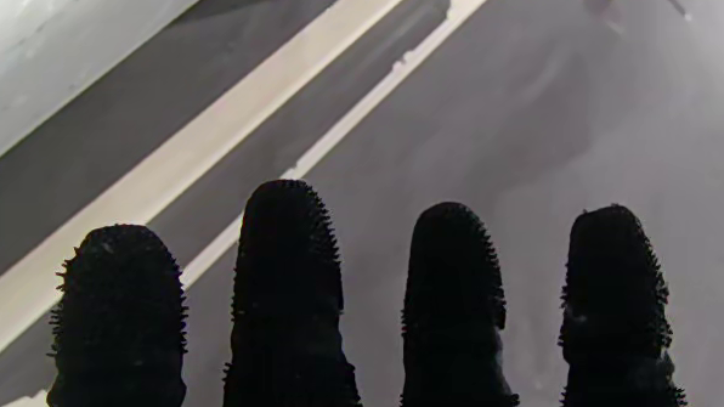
### Can you tell how far the point at column 361, row 198 is from the camera?
64.8 centimeters

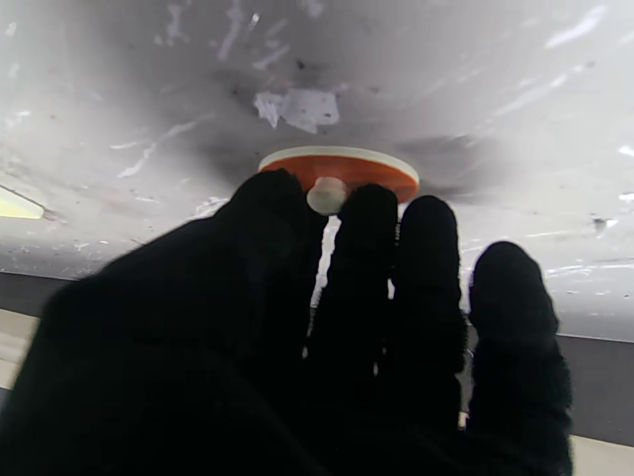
### Can you tell how far the point at column 391, row 71 is from the camera?
7.7 centimeters

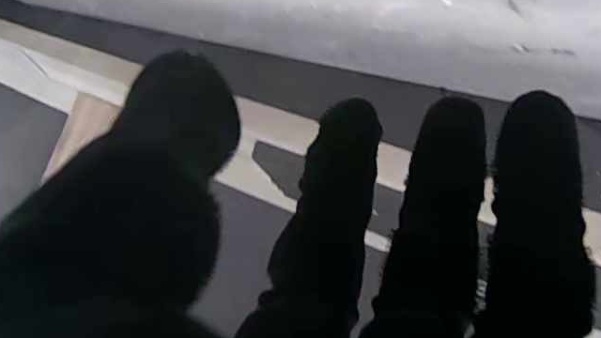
### Can you tell how far the point at column 106, row 110 is from the camera?
70.3 centimeters

